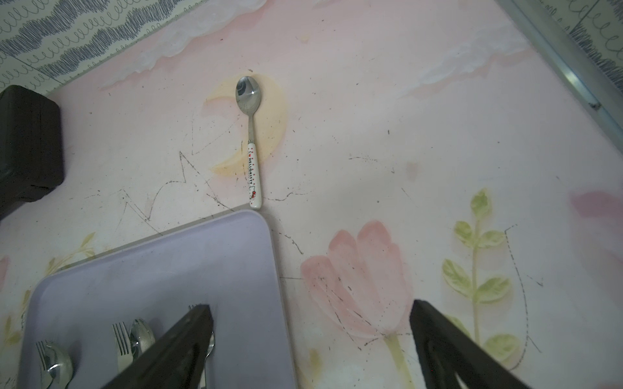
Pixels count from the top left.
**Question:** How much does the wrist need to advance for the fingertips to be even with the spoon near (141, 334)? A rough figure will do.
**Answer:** 9 centimetres

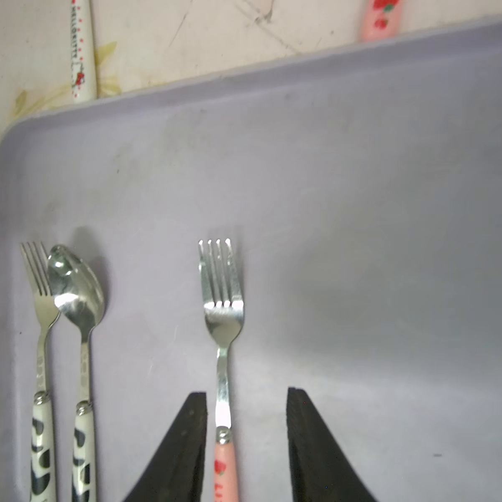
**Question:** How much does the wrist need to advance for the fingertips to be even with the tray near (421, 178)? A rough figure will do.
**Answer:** 7 centimetres

